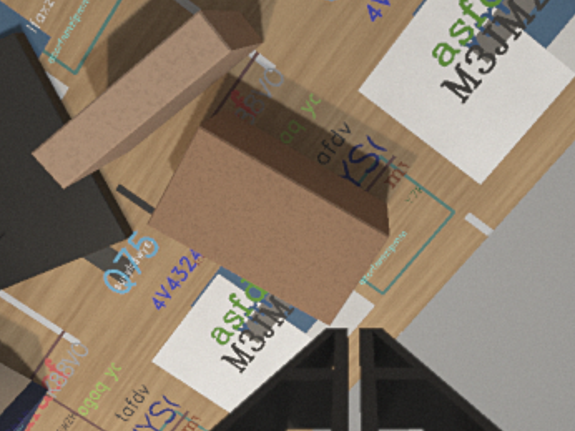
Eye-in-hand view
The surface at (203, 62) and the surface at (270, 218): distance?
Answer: ~7 cm.
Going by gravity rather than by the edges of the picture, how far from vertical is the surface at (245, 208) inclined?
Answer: ~90°.
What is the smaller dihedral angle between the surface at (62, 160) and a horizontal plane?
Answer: ~0°.
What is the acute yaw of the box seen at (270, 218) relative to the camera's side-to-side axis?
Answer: ~29°.
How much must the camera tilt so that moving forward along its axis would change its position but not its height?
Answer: ~68°.
